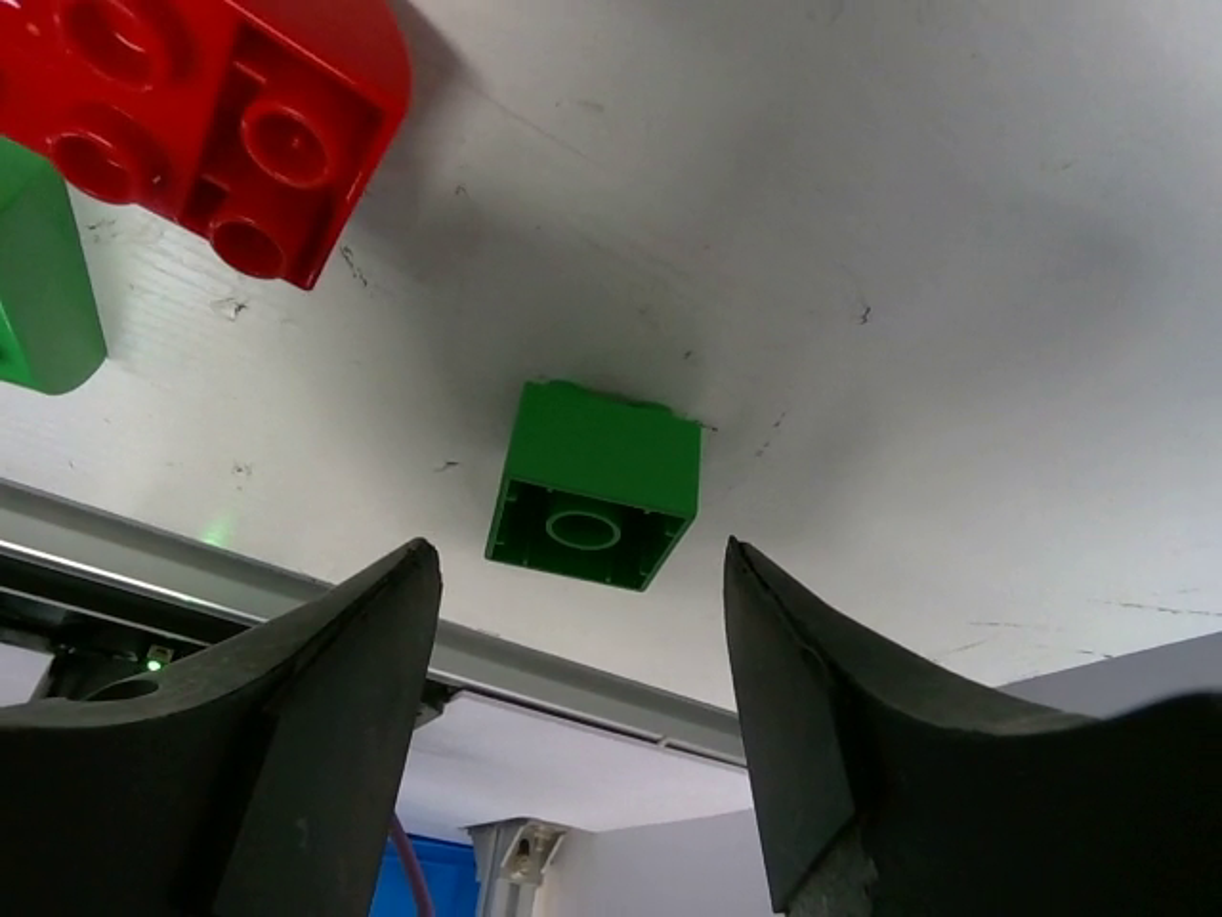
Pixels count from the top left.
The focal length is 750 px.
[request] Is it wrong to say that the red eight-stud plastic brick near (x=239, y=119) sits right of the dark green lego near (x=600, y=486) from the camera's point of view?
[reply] yes
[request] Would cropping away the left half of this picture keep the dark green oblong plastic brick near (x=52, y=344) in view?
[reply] no
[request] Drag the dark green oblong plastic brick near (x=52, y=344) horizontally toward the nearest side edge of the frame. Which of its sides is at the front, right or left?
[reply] left
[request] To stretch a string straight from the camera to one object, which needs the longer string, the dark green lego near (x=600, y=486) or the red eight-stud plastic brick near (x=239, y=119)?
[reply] the dark green lego
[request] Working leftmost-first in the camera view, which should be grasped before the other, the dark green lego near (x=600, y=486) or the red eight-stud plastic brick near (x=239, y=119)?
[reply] the red eight-stud plastic brick
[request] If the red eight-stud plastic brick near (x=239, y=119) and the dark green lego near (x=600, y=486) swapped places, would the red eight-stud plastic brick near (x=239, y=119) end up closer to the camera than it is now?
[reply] no
